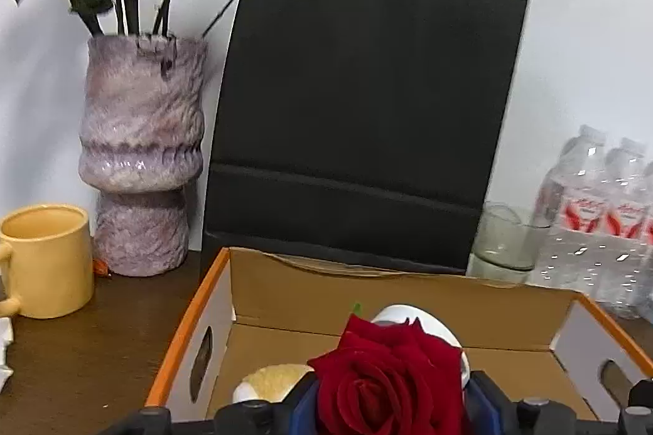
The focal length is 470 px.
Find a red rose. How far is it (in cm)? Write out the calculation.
Location: (390, 383)
Endpoints: (318, 406), (461, 395)
Size in pixels = sqrt((461 - 318)^2 + (406 - 395)^2) = 143 px
Physical size ≈ 3.9 cm
Depth = focal length * physical size / size in pixels = 470 * 3.9 / 143 = 12.8 cm
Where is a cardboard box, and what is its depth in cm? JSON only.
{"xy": [261, 309], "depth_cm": 39.6}
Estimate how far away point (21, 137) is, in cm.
45.6
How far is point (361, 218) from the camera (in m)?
0.43
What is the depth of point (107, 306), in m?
0.38
